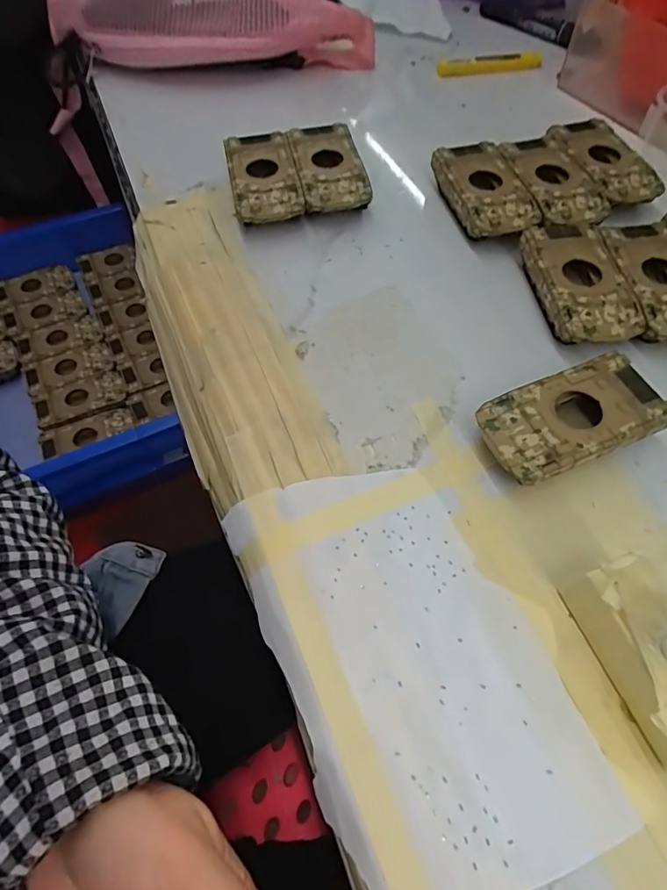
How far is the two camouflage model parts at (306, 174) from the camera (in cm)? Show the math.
Opposite edges: (230, 185), (363, 165)
Physical size across the view ~ 10.4 cm
Size in pixels = sqrt((363 - 230)**2 + (185 - 165)**2) = 134 px
Focal length ~ 500 px
Depth = focal length * physical size / size in pixels = 500 * 10.4 / 134 = 38.8 cm
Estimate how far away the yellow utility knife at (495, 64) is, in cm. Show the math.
Opposite edges: (436, 69), (542, 59)
Physical size across the view ~ 10.5 cm
Size in pixels = sqrt((542 - 436)**2 + (69 - 59)**2) = 106 px
Depth = focal length * physical size / size in pixels = 500 * 10.5 / 106 = 49.5 cm
